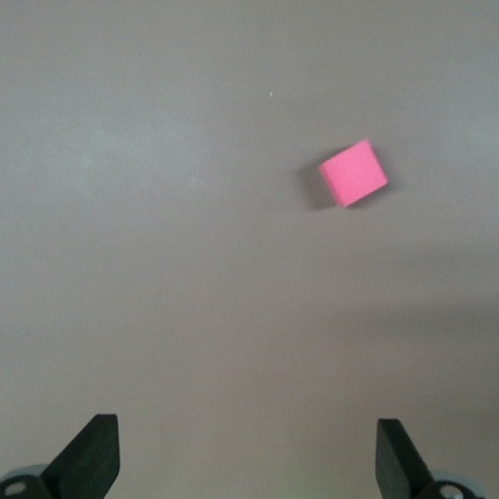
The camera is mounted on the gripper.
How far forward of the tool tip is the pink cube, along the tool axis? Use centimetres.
38.6
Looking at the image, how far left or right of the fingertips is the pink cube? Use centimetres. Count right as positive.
10.5
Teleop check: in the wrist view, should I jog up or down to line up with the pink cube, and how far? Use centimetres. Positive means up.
15.3
